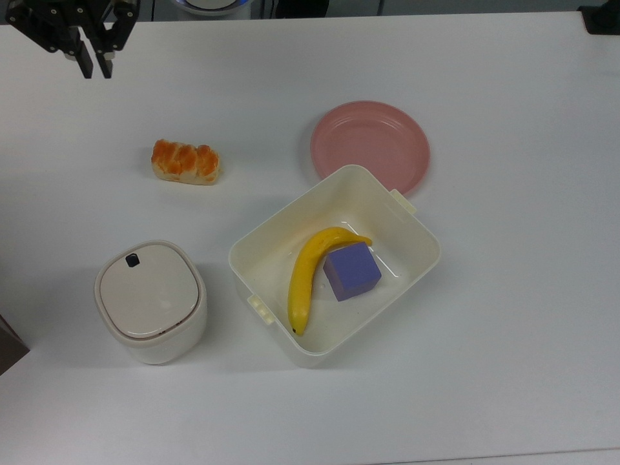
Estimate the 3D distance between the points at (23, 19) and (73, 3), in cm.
5.8
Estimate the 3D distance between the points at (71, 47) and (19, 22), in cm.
5.3
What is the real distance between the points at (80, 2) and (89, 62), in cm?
10.2
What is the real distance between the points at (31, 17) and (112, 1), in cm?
8.6
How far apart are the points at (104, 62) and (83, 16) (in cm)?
7.4
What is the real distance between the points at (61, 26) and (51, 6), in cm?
2.3
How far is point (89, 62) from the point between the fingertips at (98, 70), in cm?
1.2
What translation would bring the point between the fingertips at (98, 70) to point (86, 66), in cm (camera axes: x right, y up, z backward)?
-0.9, 0.1, 1.4
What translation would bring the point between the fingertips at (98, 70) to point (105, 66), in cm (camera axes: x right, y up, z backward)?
1.4, -0.2, 2.3
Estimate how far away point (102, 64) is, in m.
0.618
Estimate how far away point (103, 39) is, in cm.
58.8
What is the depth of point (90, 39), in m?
0.575
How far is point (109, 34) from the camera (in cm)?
59.4
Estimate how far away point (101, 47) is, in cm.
59.2
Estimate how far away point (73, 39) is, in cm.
60.1
